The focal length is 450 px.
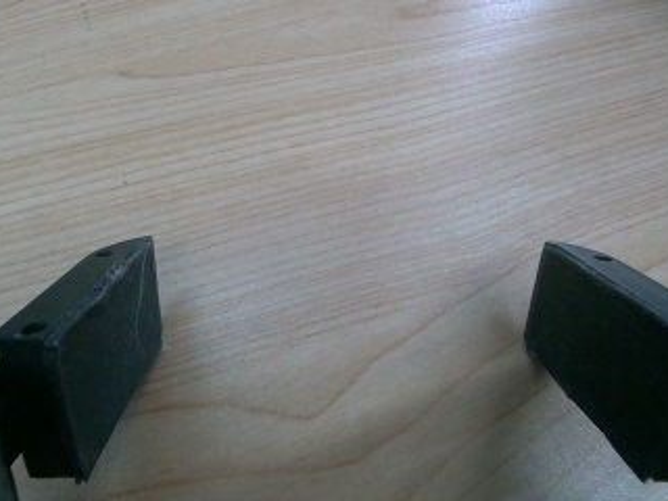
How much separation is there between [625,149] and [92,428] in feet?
0.47

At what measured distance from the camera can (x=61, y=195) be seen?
112 millimetres

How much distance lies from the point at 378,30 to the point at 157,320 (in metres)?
0.11

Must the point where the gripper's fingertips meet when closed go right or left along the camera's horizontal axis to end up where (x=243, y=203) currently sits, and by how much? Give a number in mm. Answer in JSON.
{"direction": "left", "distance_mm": 25}

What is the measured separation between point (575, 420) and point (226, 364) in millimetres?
74

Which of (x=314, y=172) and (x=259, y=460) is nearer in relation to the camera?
(x=259, y=460)

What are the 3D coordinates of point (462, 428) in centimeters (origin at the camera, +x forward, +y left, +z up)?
(9.4, -2.6, -3.6)

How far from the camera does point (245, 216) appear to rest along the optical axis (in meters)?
0.11

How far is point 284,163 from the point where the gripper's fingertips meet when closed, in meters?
0.04

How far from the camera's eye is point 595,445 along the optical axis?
0.10 m

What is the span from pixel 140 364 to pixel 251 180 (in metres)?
0.06

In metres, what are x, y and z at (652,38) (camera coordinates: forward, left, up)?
(0.149, -0.100, 0.067)

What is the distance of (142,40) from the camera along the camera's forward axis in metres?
0.14

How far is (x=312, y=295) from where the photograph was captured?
105 millimetres

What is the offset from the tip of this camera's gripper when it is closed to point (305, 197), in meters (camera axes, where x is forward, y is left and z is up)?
(0.002, 0.009, 0.021)

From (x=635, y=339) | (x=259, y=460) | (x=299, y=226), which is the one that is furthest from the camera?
(x=299, y=226)

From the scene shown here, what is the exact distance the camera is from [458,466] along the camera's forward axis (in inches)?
3.58

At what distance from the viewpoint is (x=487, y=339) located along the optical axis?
10.3cm

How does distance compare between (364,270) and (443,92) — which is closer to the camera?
(364,270)

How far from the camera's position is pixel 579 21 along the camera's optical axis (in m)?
0.15

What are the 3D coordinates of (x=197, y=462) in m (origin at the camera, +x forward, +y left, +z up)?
(0.088, 0.027, -0.042)

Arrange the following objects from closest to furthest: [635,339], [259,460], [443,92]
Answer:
[635,339]
[259,460]
[443,92]

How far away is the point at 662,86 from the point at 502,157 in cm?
5.9

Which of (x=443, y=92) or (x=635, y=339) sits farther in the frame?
(x=443, y=92)

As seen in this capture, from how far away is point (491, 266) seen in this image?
111 millimetres

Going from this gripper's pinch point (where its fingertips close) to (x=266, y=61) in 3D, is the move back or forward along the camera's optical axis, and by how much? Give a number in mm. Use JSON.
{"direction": "forward", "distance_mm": 22}
